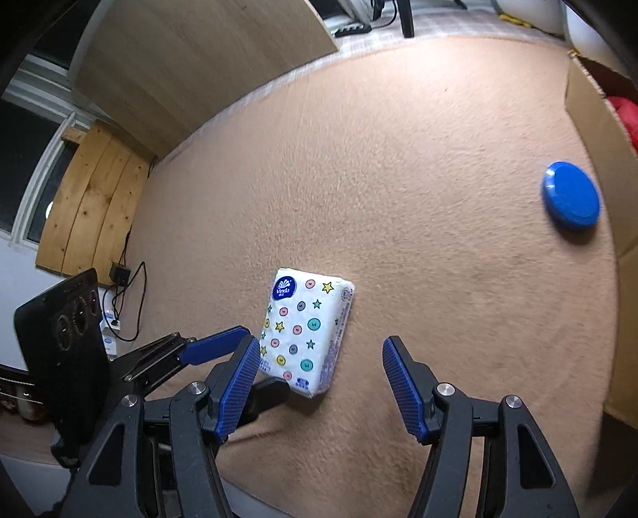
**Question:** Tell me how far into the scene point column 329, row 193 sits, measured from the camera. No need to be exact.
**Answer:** 20 cm from the camera.

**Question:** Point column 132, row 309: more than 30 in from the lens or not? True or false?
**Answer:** False.

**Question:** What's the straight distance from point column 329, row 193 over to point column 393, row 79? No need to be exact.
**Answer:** roughly 16 cm

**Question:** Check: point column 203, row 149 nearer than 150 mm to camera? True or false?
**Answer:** False.

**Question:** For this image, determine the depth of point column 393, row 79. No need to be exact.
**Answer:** Maybe 19 cm.

